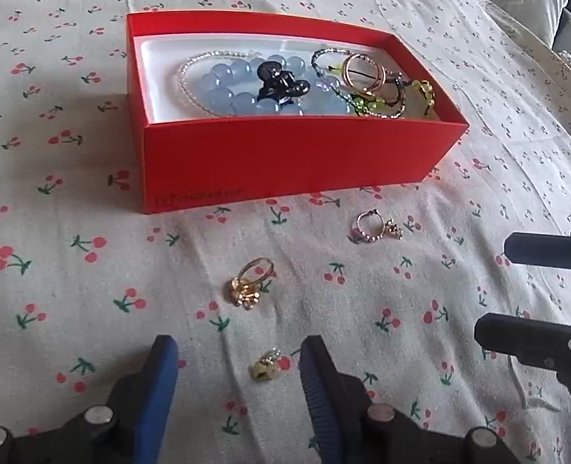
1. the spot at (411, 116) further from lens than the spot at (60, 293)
yes
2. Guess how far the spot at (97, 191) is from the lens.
15.2 cm
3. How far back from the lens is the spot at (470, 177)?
24.7 cm
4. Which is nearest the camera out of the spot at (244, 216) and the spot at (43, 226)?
the spot at (43, 226)
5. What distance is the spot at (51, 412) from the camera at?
9.6 cm
